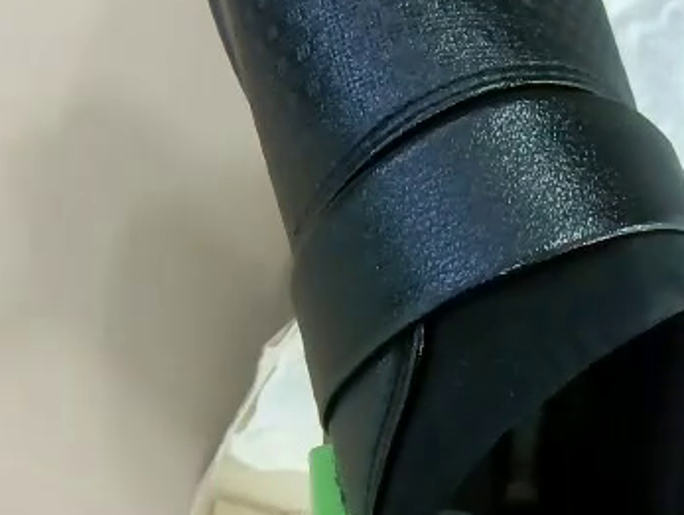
### Roughly how far is pixel 647,283 from pixel 458,289 in the actual scene? Round it.
About 1 inch, straight-line.

### camera to pixel 174,253 distance pls
Round it.
Depth: 15 inches.

### Between pixel 188,293 and pixel 647,283, which is further from where the shot was taken?
Pixel 188,293 is further.

### How far do you reckon pixel 395,200 is from pixel 174,253? Round it.
12 inches or so.

### Find the distance between pixel 395,200 and the camera. Round it.
The camera is 4 inches from pixel 395,200.

### Camera-to-pixel 405,241 range? Round it.
Estimated at 4 inches.

### Depth estimate for pixel 458,289, please. Round it.
Estimated at 4 inches.

